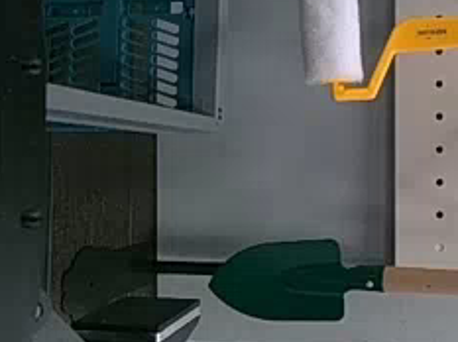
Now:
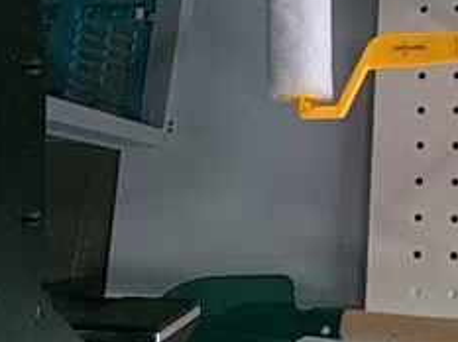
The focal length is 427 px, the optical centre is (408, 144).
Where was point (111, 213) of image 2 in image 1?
[154, 186]
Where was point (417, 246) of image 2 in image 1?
[439, 207]
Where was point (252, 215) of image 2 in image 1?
[285, 183]
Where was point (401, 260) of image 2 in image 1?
[426, 220]
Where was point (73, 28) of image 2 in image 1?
[119, 23]
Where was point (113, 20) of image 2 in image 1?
[155, 14]
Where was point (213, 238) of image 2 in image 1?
[251, 205]
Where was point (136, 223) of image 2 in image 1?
[178, 194]
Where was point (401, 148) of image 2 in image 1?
[422, 120]
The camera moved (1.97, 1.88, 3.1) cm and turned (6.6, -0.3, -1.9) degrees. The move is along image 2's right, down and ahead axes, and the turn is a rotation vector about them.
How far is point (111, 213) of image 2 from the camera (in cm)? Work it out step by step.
Same point in image 1: (154, 186)
Lens distortion: too large to triangulate
Depth by eye ≈ 40.4 cm
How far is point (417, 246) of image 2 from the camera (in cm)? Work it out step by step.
Same point in image 1: (439, 207)
Lens distortion: small
Corrected for the turn = (439, 207) rotated by (-6.6, 0.3, 1.9) degrees = (439, 259)
Disparity in x = 439 - 417 = 22 px
Pixels from centre = 439 - 408 = 31 px
Depth = (focal length * move right - pixels from centre * move ahead) / disparity = (427 * 1.97 - 31 * 3.1) / 22 = (841.19 - 96.1) / 22 = 745.09 / 22 = 33.9 cm
